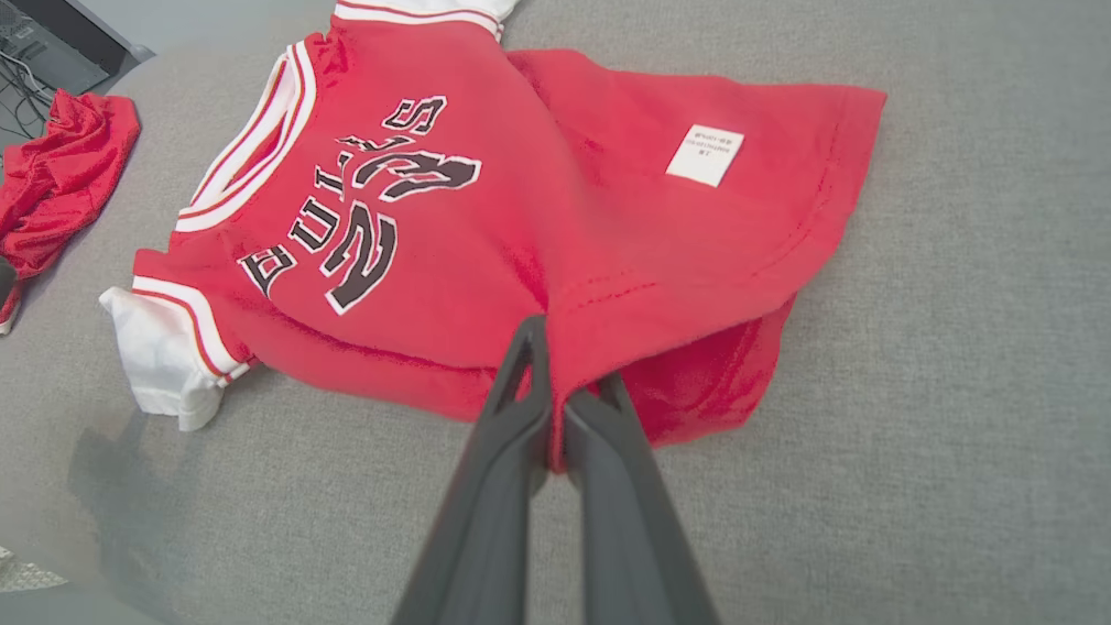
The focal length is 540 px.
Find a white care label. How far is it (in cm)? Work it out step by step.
Position in the image: (709, 145)
Endpoints: (680, 147), (731, 161)
Size in the image = sqrt((731 - 680)^2 + (161 - 147)^2) = 53 px
Actual size ≈ 2.5 cm
Distance = focal length * actual size / size in the image = 540 * 2.5 / 53 = 25.5 cm
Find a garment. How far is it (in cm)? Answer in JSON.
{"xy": [440, 197], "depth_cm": 26.1}
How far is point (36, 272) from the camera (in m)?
0.438
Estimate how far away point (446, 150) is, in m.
0.279
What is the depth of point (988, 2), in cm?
25.5
